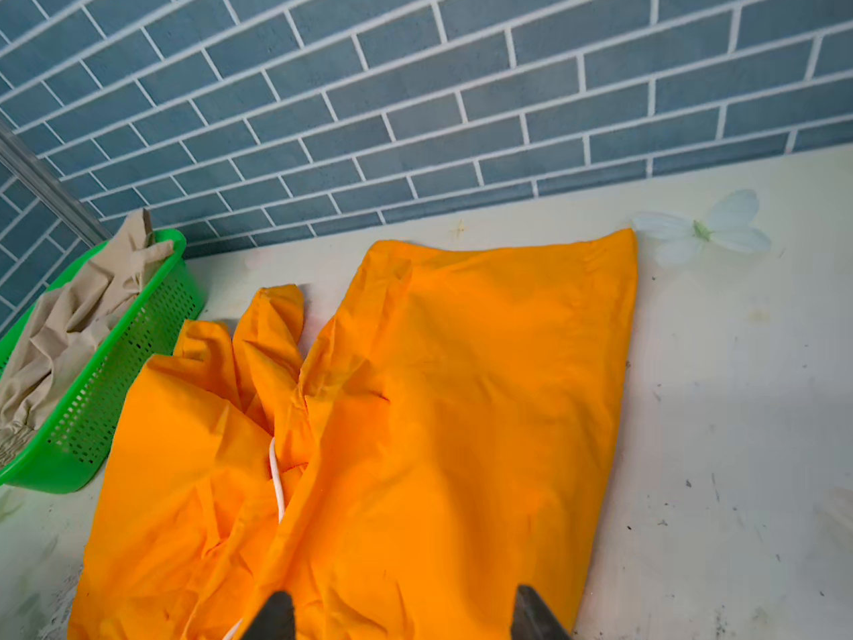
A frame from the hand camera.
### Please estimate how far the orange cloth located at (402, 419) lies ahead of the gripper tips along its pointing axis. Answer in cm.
24.9 centimetres

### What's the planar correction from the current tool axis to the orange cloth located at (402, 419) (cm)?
right by 1.3 centimetres, down by 13.3 centimetres

